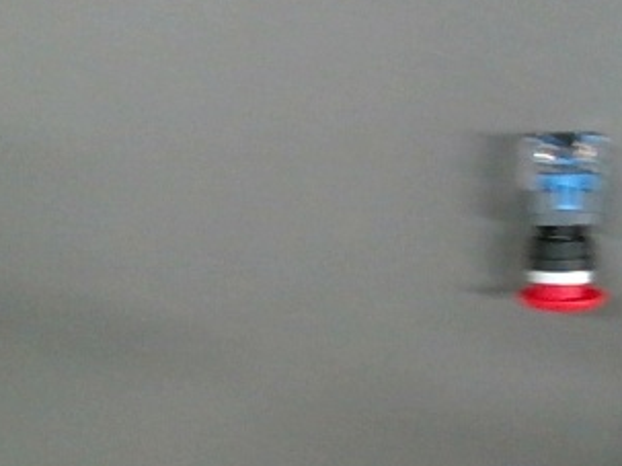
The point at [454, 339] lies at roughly 39 centimeters from the camera.
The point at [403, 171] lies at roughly 37 centimeters from the camera.
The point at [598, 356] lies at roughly 38 centimeters from the camera.
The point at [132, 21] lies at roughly 38 centimeters from the camera.
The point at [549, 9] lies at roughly 35 centimeters from the camera.
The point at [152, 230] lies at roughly 40 centimeters from the camera.
